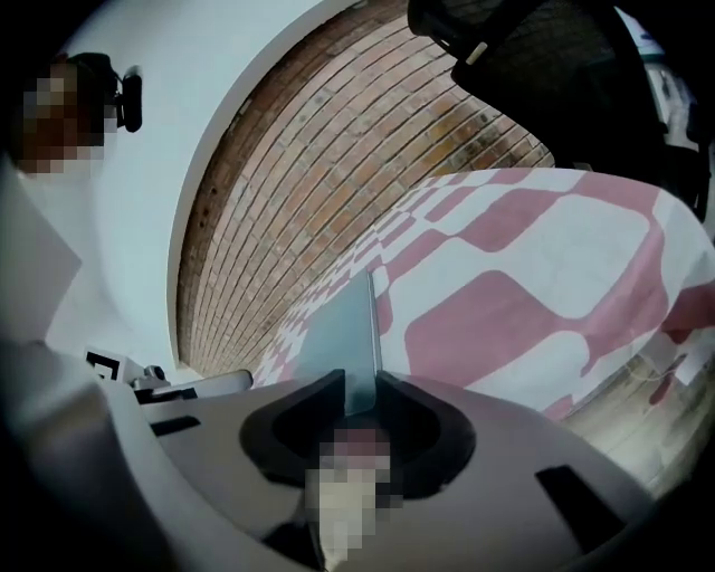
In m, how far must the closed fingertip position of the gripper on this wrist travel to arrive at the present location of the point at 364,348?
0.036

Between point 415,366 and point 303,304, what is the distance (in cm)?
53.7

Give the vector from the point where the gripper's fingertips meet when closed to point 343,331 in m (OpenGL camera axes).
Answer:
(-0.011, 0.003, -0.076)

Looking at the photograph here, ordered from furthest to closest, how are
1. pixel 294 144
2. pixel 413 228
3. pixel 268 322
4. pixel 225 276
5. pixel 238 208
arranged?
1. pixel 268 322
2. pixel 225 276
3. pixel 238 208
4. pixel 294 144
5. pixel 413 228

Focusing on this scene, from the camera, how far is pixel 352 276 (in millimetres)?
348

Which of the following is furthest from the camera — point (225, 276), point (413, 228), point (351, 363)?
point (225, 276)

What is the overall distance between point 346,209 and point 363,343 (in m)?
0.538

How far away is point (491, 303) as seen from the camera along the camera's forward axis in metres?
0.087

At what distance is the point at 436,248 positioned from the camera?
0.174 metres

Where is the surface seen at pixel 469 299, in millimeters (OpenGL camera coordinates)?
(73, -10, -101)

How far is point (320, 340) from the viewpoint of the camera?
21.3 cm

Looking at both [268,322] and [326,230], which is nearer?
[326,230]

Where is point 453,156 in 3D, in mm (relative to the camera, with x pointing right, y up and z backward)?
(315, 437, -448)

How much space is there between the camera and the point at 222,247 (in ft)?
2.197

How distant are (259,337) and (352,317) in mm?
1058

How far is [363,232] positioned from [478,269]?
538mm

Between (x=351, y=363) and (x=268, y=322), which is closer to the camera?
(x=351, y=363)

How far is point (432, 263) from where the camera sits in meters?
0.161

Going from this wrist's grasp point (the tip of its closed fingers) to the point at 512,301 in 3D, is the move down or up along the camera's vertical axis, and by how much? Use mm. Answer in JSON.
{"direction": "up", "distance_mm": 44}

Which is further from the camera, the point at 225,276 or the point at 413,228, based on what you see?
the point at 225,276

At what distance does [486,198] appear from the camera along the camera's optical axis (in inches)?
6.06

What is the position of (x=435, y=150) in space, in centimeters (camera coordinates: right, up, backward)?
(24.9, 45.0, -44.6)

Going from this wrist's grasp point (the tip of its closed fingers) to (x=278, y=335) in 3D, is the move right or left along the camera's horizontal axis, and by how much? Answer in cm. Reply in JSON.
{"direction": "left", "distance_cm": 28.9}

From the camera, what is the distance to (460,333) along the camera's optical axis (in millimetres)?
91

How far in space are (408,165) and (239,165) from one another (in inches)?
24.80

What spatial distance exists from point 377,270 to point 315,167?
487mm

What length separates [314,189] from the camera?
54.0cm
